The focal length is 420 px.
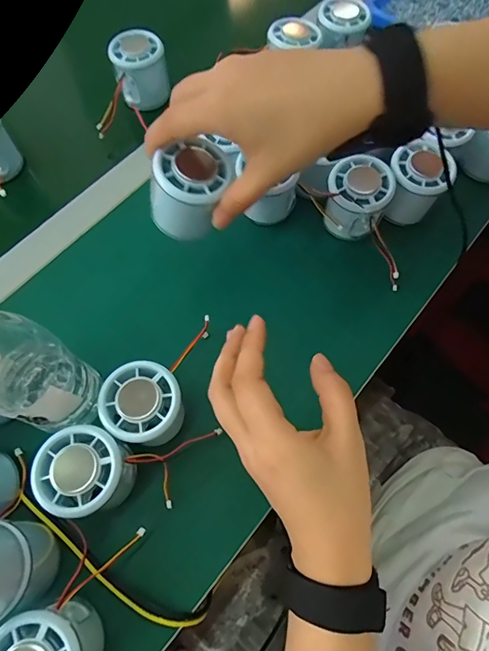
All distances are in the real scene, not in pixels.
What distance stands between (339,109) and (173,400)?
21.3 cm

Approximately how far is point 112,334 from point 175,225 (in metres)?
0.160

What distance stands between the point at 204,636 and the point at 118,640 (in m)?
0.184

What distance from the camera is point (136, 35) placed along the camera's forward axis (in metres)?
0.460

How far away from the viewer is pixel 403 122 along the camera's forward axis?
236 mm

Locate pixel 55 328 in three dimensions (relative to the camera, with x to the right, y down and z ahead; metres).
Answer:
(-0.185, 0.003, 0.411)

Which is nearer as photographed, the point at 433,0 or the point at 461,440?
the point at 433,0

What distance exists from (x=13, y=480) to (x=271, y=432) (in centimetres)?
20.8

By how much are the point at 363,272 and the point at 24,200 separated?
387 millimetres

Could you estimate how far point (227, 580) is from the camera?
46.6 cm

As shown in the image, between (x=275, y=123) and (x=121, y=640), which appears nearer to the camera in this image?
(x=275, y=123)

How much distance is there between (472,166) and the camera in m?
0.436

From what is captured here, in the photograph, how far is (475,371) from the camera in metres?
0.891

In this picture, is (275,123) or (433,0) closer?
(275,123)

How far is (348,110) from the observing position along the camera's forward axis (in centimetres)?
23.4

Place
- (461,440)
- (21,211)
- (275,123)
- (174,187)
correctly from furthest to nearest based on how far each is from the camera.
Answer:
(461,440) > (21,211) > (174,187) > (275,123)

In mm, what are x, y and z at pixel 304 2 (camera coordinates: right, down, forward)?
(223, -1209, 1572)

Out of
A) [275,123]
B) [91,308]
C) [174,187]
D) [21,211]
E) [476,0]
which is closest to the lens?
[275,123]

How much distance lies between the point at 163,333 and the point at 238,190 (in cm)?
20.9

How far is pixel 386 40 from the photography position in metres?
0.225

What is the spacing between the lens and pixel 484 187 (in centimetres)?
44.5

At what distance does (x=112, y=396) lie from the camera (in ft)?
0.980

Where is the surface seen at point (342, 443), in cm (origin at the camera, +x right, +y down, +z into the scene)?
(5.7, 6.8, 24.3)
